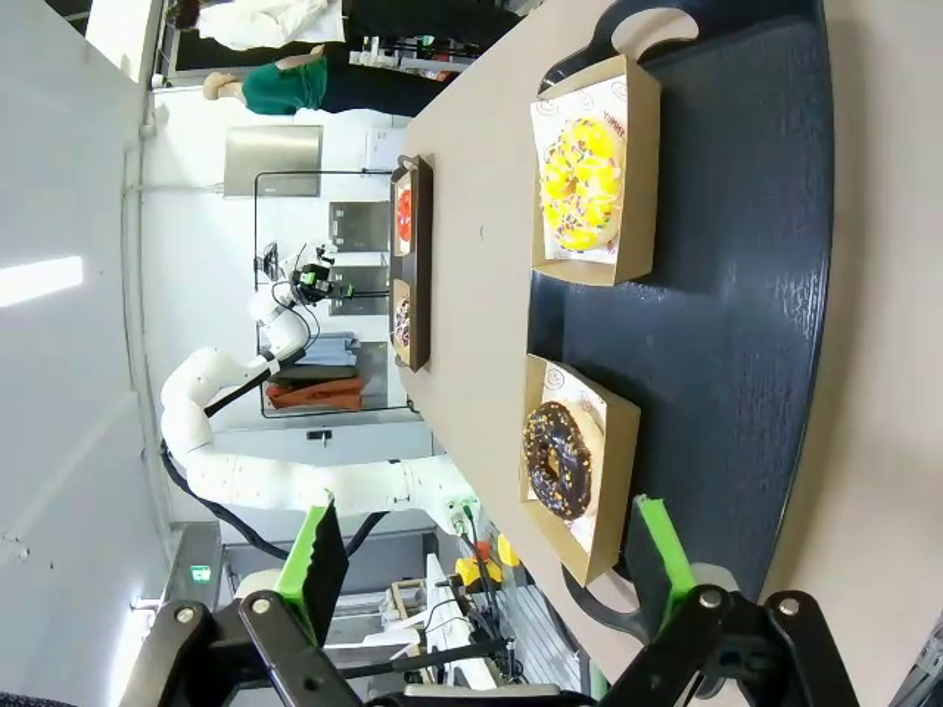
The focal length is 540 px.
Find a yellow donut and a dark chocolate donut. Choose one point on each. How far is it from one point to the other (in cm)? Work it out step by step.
Yellow donut: pixel (579, 181), depth ≈ 33.4 cm
Dark chocolate donut: pixel (559, 455), depth ≈ 38.4 cm
Offset in the image plane ≈ 18.7 cm
Depth offset = 38.4 − 33.4 = 5.0 cm
Straight-line distance = √(offset in the image plane² + depth offset²) = √(18.7² + 5.0²) = 19.4 cm
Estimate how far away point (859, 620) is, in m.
0.179
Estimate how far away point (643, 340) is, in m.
0.338
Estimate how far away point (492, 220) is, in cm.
59.8
